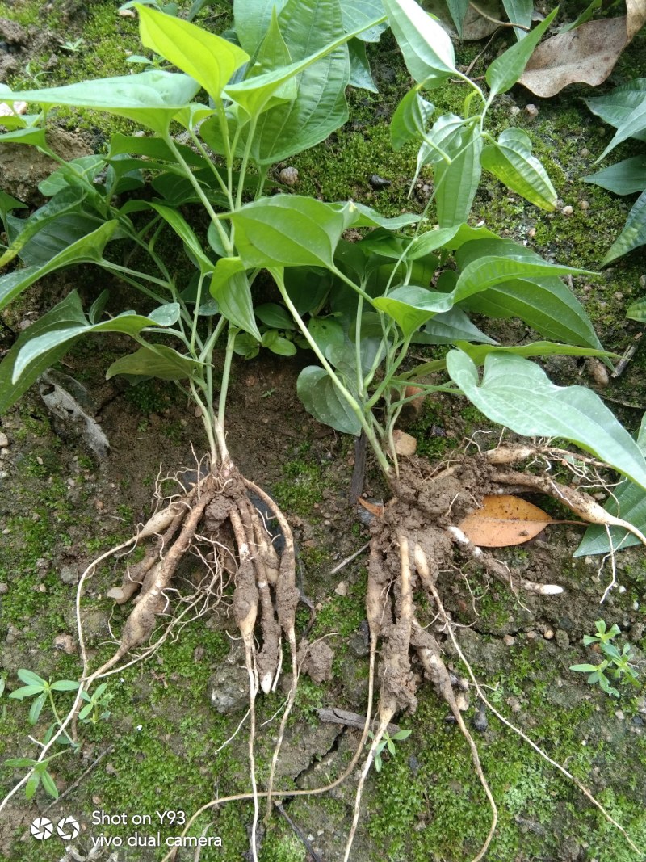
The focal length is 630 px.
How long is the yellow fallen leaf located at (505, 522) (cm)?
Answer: Approx. 7 cm
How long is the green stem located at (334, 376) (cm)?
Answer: Approx. 11 cm
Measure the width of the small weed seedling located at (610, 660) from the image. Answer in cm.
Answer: Approx. 3 cm
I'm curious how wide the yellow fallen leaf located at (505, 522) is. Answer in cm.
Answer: Approx. 3 cm
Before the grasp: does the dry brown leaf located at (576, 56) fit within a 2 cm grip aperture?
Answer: Nope
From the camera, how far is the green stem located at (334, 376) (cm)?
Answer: Approx. 31 cm
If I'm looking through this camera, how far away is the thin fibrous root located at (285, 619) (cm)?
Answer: Approx. 33 cm
